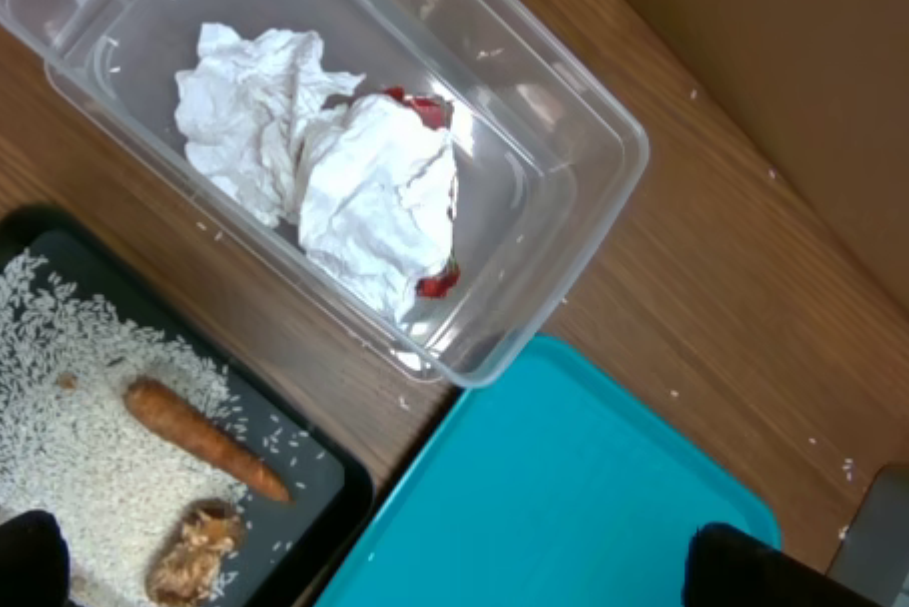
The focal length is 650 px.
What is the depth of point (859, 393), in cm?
55.0
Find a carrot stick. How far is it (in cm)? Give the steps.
Pixel: (161, 409)
Edges: (129, 387), (288, 501)
Size in pixels = √((288 − 129)² + (501 − 387)²) = 196 px
Physical size ≈ 12.3 cm
Distance from the camera = focal length × physical size / size in pixels = 650 × 12.3 / 196 = 40.8 cm
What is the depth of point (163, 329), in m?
0.406
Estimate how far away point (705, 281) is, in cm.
50.9
